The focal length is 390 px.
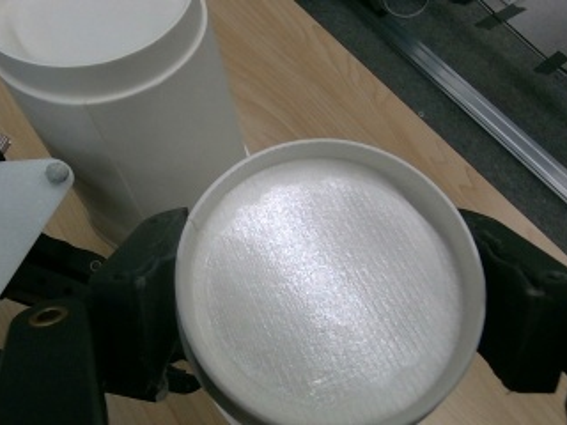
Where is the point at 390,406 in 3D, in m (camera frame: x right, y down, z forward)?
(0.019, 0.035, 0.069)

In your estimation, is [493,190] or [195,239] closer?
[195,239]

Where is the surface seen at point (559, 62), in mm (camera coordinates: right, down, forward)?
(958, -521, 1324)

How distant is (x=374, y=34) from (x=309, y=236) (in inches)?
57.05

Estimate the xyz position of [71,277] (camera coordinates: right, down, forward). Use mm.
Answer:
(-89, 27, 161)

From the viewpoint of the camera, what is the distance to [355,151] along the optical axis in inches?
3.45

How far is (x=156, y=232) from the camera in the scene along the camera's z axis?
82mm

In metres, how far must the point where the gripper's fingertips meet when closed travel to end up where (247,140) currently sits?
0.283

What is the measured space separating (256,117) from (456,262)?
33.4cm

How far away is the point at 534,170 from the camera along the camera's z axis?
1.148 metres

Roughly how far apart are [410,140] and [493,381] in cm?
22.9

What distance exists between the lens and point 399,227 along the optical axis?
0.276 feet

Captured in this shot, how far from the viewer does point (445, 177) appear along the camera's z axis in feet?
1.225

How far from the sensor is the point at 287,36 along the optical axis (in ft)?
1.442

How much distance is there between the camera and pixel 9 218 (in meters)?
0.094

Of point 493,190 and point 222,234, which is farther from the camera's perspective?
point 493,190

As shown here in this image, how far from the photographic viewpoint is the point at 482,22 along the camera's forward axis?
4.543 ft

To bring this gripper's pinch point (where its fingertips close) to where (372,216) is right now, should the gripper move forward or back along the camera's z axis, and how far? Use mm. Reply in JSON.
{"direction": "back", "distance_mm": 28}

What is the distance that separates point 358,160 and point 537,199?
4.148 ft

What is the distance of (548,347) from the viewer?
71 mm

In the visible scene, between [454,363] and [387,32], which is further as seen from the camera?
[387,32]

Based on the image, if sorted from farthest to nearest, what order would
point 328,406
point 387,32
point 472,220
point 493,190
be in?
1. point 387,32
2. point 493,190
3. point 472,220
4. point 328,406

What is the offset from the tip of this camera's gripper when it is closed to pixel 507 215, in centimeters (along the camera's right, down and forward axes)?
(20.2, -0.4, 24.8)

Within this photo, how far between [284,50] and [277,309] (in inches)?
16.02

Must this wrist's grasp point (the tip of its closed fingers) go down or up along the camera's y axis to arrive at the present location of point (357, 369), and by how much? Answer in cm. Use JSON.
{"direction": "down", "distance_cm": 2.3}

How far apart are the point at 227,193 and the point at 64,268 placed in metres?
0.110

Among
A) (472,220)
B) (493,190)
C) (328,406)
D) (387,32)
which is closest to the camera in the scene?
(328,406)
